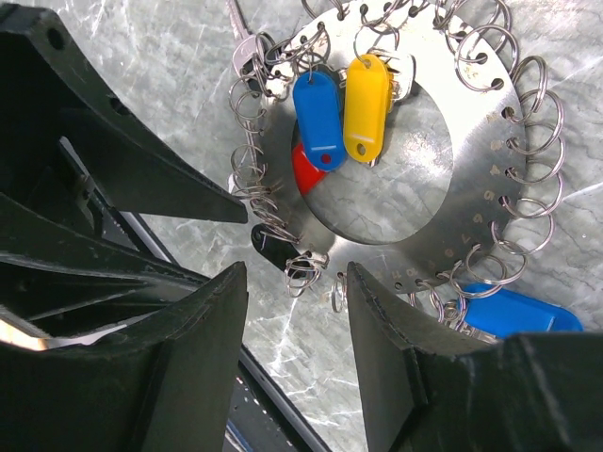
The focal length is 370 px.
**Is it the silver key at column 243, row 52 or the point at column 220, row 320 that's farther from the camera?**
the silver key at column 243, row 52

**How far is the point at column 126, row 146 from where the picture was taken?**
163mm

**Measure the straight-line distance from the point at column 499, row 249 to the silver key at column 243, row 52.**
172mm

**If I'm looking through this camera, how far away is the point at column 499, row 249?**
157mm

